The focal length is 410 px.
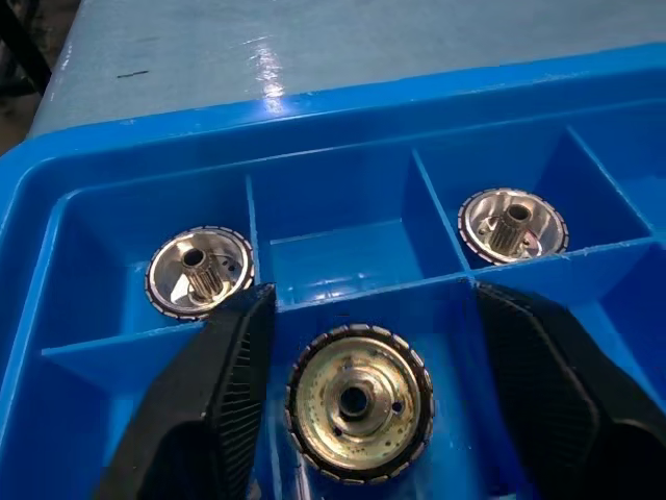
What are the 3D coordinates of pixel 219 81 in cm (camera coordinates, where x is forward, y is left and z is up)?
(23.3, 6.2, 9.7)

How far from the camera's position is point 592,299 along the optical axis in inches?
5.38

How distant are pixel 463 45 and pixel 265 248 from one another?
185 millimetres

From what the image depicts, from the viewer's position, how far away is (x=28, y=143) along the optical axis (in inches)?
4.69

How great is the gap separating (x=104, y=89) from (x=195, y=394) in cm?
23.3

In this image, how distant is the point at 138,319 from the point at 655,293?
0.17 meters

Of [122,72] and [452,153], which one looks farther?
[122,72]

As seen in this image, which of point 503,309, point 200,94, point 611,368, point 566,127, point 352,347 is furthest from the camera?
point 200,94

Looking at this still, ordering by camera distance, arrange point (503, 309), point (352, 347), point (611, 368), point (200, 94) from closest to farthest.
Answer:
point (611, 368)
point (503, 309)
point (352, 347)
point (200, 94)

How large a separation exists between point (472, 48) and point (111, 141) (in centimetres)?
21.4

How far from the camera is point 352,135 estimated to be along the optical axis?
4.99 inches

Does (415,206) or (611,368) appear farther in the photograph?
(415,206)

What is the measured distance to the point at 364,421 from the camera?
10.4 centimetres

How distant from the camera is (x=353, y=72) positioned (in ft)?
0.76

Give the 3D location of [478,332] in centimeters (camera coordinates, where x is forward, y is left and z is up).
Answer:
(11.9, -4.4, -2.4)

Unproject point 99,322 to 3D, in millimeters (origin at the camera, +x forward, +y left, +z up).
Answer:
(130, 73, -23)

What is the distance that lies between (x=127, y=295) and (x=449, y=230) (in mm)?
115

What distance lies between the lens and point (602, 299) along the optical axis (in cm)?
13.8

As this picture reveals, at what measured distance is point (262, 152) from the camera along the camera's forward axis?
126 mm

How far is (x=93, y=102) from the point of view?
0.23m

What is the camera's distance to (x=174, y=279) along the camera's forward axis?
13.1cm

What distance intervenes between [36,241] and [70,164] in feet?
0.08
